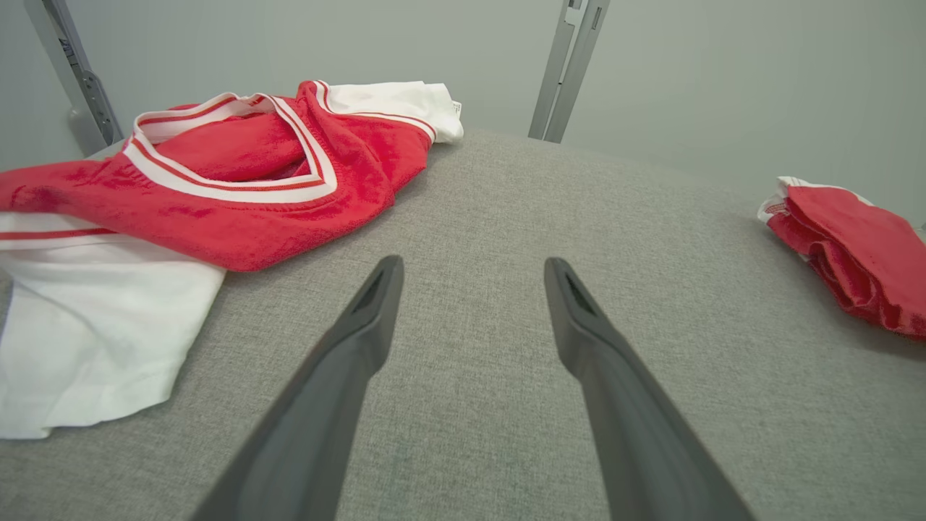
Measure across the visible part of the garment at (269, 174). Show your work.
Physical size: about 28.5 cm
Edge pixels: (85, 220), (461, 127)
Apparent size = sqrt((461 - 85)^2 + (220 - 127)^2) = 387 px
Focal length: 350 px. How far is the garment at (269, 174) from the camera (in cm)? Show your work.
Depth = focal length * physical size / apparent size = 350 * 28.5 / 387 = 25.8 cm
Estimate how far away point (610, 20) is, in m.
0.62
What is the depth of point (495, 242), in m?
0.26
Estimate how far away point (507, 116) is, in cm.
74.7
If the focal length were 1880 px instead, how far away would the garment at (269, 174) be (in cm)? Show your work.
Depth = focal length * physical size / apparent size = 1880 * 28.5 / 387 = 138.4 cm
